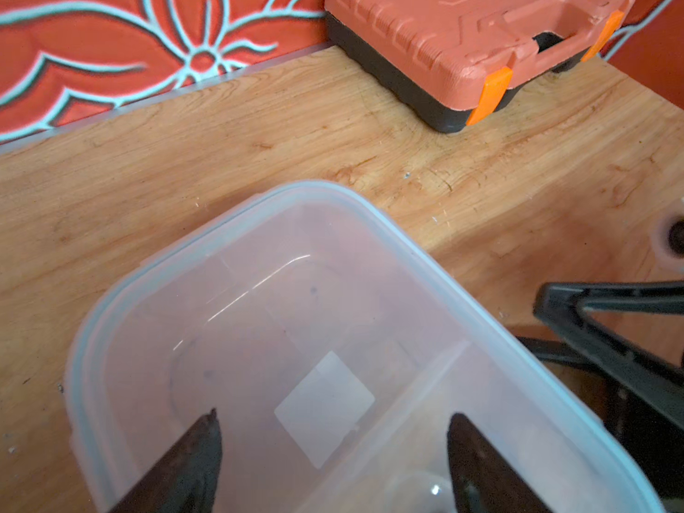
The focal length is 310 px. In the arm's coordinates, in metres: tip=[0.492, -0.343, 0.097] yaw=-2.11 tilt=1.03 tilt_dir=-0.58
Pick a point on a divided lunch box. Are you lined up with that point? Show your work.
Divided lunch box: pixel (295, 319)
Going straight down, the gripper lands at: (320, 443)
Error right in the picture ≈ -0.017 m
Error up in the picture ≈ 0.061 m
Picture right, in the arm's axes = (cos(yaw), sin(yaw)) = (cos(-2.11), sin(-2.11)) = (-0.513, -0.858)
Picture up, in the arm's axes = (-sin(yaw), cos(yaw)) = (0.858, -0.513)
Move = error right × picture right + error up × picture up = -0.017 × (-0.513, -0.858) + 0.061 × (0.858, -0.513) = (0.061, -0.017) m
Goal = tip + move = (0.492, -0.343) + (0.061, -0.017) = (0.553, -0.360) m
Distance to move = √(0.061² + (-0.017)²) = 0.063 m
Lined up (within 0.02 m)? 0.063 ≥ 0.02, so no
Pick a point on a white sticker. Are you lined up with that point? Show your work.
White sticker: pixel (320, 410)
Going straight down, the gripper lands at: (320, 443)
Error right in the picture ≈ 0.000 m
Error up in the picture ≈ 0.014 m
Picture right, in the arm's axes = (cos(yaw), sin(yaw)) = (cos(-2.11), sin(-2.11)) = (-0.513, -0.858)
Picture up, in the arm's axes = (-sin(yaw), cos(yaw)) = (0.858, -0.513)
Move = error right × picture right + error up × picture up = 0.000 × (-0.513, -0.858) + 0.014 × (0.858, -0.513) = (0.012, -0.007) m
Goal = tip + move = (0.492, -0.343) + (0.012, -0.007) = (0.504, -0.350) m
Distance to move = √(0.012² + (-0.007)²) = 0.014 m
Lined up (within 0.02 m)? 0.014 < 0.02, so yes
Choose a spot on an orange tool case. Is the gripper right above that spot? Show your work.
Orange tool case: pixel (452, 46)
Going straight down, the gripper lands at: (320, 443)
Error right in the picture ≈ 0.097 m
Error up in the picture ≈ 0.249 m
Picture right, in the arm's axes = (cos(yaw), sin(yaw)) = (cos(-2.11), sin(-2.11)) = (-0.513, -0.858)
Picture up, in the arm's axes = (-sin(yaw), cos(yaw)) = (0.858, -0.513)
Move = error right × picture right + error up × picture up = 0.097 × (-0.513, -0.858) + 0.249 × (0.858, -0.513) = (0.164, -0.211) m
Goal = tip + move = (0.492, -0.343) + (0.164, -0.211) = (0.656, -0.554) m
Distance to move = √(0.164² + (-0.211)²) = 0.267 m
Lined up (within 0.02 m)? 0.267 ≥ 0.02, so no
